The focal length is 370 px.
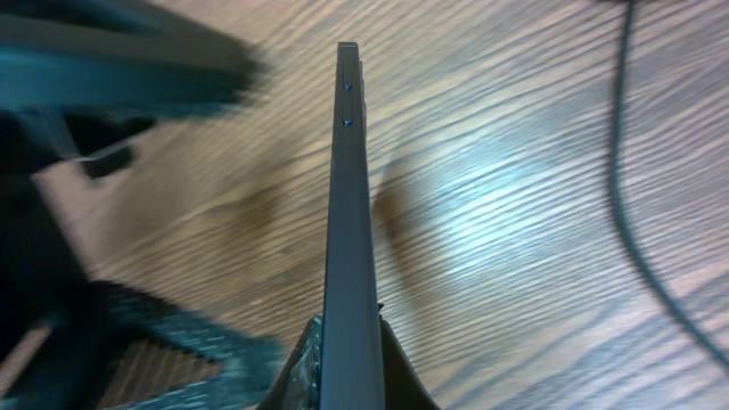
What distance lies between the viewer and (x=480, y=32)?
0.24 metres

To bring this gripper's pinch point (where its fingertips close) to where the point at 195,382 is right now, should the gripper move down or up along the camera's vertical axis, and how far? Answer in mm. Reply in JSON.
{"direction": "down", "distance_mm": 21}

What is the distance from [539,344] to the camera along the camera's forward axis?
192mm

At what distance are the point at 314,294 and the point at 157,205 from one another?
155mm

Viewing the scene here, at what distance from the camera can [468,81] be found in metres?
0.24

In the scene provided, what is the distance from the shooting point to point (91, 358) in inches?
4.62

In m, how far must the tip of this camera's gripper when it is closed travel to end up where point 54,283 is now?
0.10

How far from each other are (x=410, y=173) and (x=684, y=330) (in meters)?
0.16

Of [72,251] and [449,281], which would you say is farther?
[449,281]

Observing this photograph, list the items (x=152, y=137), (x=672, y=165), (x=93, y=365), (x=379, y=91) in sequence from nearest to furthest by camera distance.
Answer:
(x=93, y=365), (x=672, y=165), (x=379, y=91), (x=152, y=137)

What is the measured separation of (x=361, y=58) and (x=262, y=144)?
9.5 cm

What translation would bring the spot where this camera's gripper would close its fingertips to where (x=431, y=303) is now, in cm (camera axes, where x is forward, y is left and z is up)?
(11.8, -4.1, -2.3)

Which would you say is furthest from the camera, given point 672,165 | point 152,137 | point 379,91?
point 152,137

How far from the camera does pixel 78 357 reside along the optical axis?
117 mm

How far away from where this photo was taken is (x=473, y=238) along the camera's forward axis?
0.703ft

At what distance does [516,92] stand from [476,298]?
12.6 cm

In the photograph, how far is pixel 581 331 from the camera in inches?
7.40

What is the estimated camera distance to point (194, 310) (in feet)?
0.86

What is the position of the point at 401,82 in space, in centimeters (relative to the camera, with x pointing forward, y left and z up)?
(25.1, -2.7, 8.2)

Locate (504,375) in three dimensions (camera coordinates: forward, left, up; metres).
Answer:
(0.194, -0.075, -0.091)

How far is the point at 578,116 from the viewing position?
211mm

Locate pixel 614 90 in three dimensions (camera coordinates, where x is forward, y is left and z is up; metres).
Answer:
(0.208, -0.144, 0.064)

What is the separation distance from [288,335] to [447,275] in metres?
0.11

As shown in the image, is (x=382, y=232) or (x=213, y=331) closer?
(x=213, y=331)

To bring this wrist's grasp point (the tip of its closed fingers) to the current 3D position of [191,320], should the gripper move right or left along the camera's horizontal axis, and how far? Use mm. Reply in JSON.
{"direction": "left", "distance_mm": 58}

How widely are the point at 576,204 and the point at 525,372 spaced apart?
0.309 ft

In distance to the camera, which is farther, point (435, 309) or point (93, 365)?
point (435, 309)
